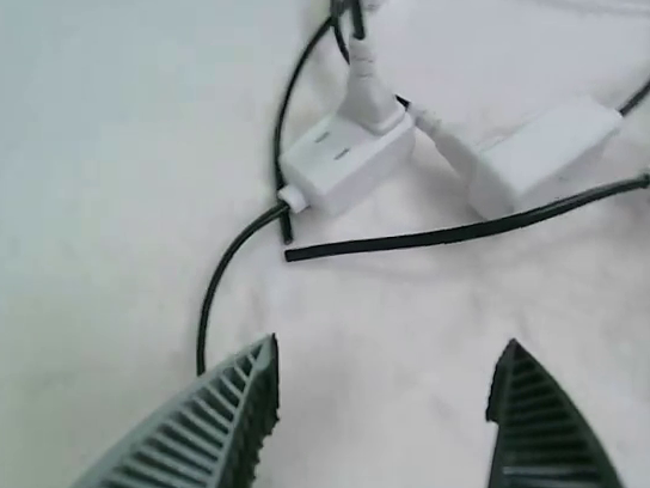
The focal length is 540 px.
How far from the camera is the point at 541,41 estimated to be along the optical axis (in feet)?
0.76

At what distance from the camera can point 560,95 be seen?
0.715 feet

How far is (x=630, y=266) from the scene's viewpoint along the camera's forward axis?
7.13 inches

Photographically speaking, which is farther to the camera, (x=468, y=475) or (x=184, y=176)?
(x=184, y=176)

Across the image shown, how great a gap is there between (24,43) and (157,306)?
0.19 m

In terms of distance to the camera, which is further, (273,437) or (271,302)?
(271,302)

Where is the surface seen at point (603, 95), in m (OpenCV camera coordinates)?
(0.108, -0.057, 0.214)

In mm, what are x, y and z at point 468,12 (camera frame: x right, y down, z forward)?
(64, -104, 248)

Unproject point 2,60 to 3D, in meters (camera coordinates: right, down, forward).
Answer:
(-0.177, -0.101, 0.296)

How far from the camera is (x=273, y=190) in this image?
0.22 m

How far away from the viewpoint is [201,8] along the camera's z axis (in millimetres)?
286

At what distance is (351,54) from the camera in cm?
17.6

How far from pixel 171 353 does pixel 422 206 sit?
0.11m

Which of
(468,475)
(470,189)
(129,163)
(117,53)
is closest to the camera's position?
(468,475)

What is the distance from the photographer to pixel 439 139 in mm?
198

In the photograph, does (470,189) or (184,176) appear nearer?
(470,189)

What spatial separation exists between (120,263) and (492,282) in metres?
0.14

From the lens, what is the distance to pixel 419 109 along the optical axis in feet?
0.68

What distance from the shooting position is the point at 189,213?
0.734 feet

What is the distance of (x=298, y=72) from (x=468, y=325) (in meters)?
0.14

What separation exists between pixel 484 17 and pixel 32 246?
0.726ft

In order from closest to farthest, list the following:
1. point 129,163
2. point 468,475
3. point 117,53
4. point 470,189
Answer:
point 468,475 → point 470,189 → point 129,163 → point 117,53

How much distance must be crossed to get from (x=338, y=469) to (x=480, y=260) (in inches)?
3.36
